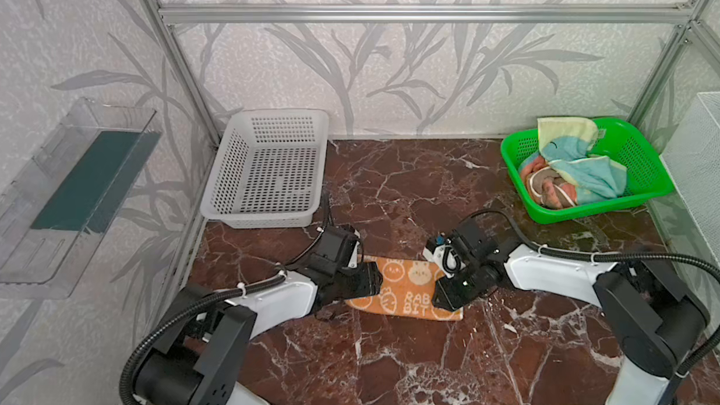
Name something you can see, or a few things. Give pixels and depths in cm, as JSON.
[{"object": "blue yellow towel", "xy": [566, 143], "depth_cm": 113.8}, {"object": "white plastic basket", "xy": [268, 171], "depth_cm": 115.6}, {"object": "brown pink striped towel", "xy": [551, 186], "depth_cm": 103.9}, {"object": "green plastic basket", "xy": [646, 178], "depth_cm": 109.5}]
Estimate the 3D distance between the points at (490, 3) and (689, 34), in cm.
45.8
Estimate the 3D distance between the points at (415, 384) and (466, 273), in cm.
23.9
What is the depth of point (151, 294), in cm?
97.0
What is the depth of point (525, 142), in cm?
113.7
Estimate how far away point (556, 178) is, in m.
1.094
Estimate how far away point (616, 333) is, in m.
0.516
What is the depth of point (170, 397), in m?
0.442
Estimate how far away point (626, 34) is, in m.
1.040
